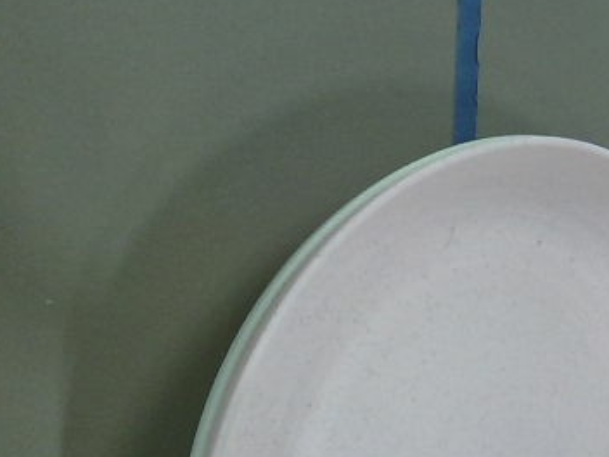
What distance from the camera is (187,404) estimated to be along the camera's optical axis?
0.753 feet

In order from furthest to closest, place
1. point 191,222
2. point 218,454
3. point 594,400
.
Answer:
1. point 594,400
2. point 191,222
3. point 218,454

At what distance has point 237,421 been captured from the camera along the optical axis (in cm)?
20.6

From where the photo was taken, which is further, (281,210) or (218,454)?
(281,210)

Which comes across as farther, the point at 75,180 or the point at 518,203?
the point at 518,203

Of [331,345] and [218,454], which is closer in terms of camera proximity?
[218,454]

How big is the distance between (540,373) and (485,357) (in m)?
0.025

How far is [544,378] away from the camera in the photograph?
0.273 metres

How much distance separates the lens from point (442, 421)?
10.01 inches

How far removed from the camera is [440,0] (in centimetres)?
26.0

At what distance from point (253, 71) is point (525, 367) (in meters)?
0.133

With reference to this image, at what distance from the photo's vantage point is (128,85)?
8.54 inches

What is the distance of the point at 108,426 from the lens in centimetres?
22.0

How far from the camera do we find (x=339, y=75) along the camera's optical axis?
0.245m

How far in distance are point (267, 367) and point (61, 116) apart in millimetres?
84

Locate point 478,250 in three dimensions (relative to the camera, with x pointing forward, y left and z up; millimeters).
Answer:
(254, -55, -7)

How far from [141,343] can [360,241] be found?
0.219 ft

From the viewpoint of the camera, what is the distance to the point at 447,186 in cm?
23.0

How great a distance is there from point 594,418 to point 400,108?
0.131 meters

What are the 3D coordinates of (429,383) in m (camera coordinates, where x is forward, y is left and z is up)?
(0.251, -0.039, -0.048)

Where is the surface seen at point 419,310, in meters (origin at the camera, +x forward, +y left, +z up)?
(0.247, -0.035, -0.025)

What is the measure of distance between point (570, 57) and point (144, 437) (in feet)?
0.634

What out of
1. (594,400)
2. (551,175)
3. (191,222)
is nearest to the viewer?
(191,222)
